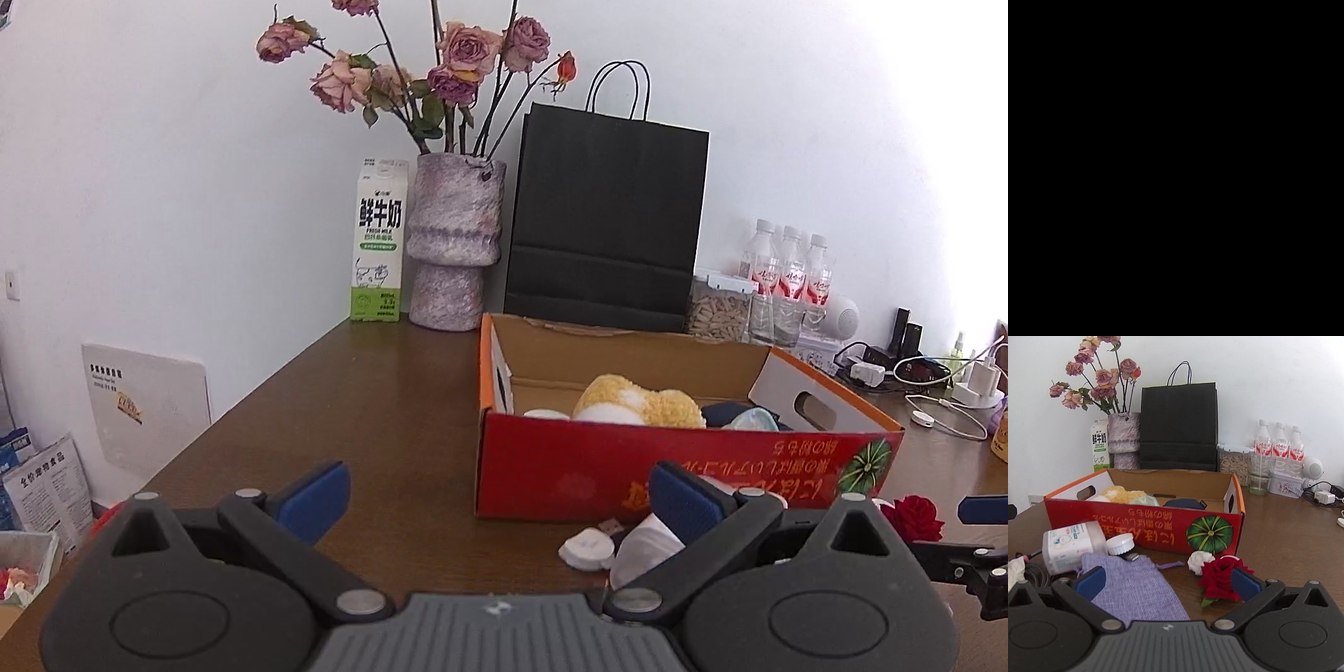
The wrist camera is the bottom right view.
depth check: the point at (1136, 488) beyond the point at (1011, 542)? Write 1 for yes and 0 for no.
1
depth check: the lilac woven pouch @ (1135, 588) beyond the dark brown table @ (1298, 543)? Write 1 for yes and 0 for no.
0
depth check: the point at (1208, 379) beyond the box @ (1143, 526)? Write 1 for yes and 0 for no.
1
